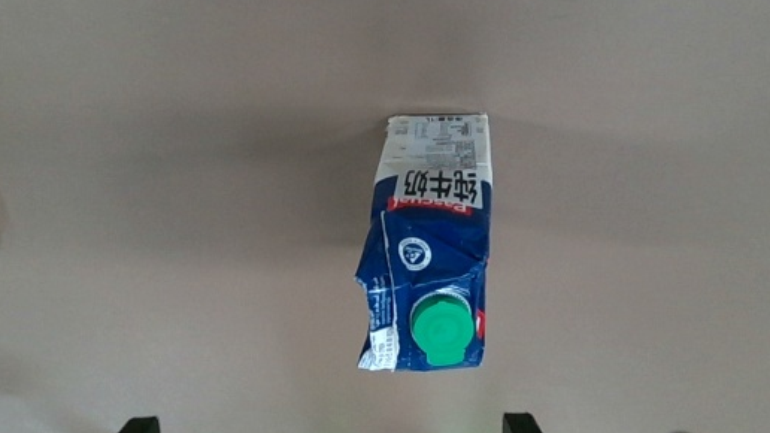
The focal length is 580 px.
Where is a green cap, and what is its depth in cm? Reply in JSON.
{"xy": [442, 318], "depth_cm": 29.0}
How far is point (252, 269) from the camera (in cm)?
54.4
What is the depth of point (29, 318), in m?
0.622
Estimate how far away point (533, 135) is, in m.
0.442
